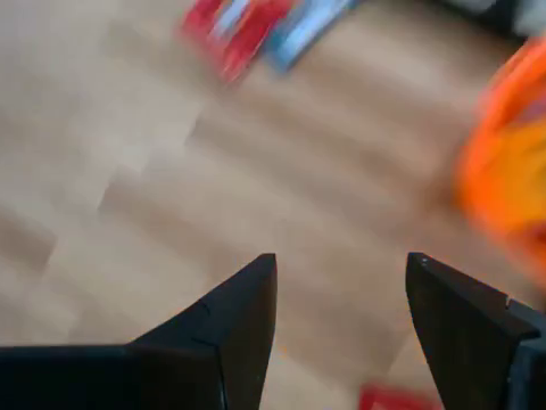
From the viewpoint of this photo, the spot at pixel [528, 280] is 0.276 m away.
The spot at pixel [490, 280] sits 0.281 m from the camera.
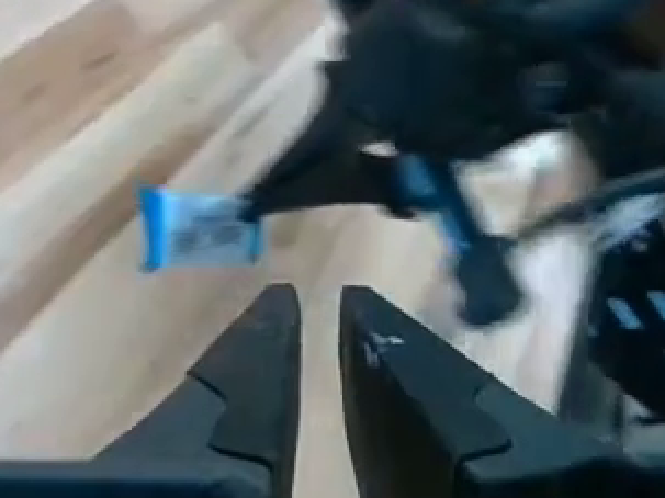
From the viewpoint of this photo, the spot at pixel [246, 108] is 0.385 m away.
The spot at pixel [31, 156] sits 0.282 m from the camera.
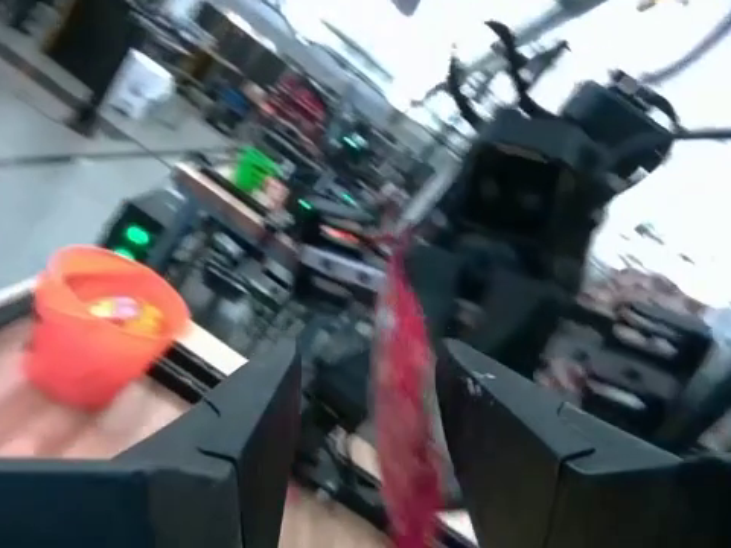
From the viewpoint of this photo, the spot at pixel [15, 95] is 3.523 m away.
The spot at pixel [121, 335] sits 0.444 m from the camera.
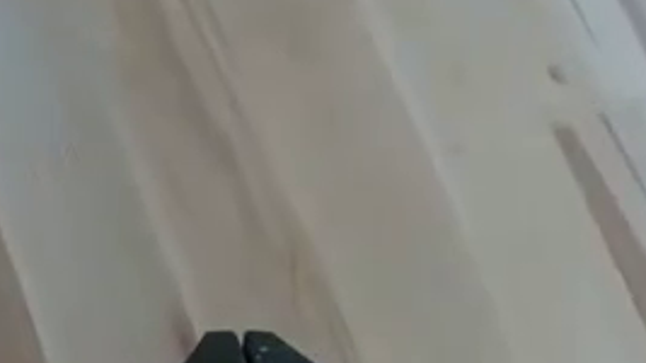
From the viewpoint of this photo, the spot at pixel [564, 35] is 0.287 m away.
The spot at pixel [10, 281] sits 0.219 m from the camera.
